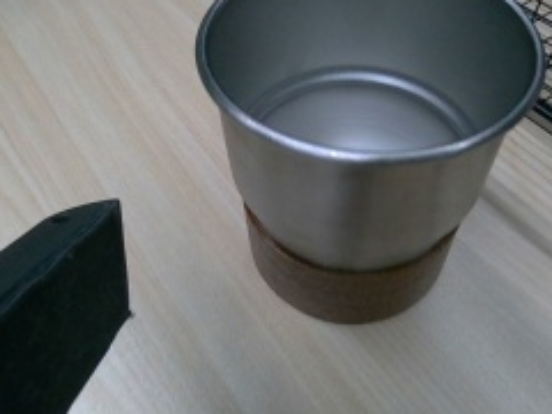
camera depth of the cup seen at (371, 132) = 15.0cm
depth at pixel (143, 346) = 16.0cm
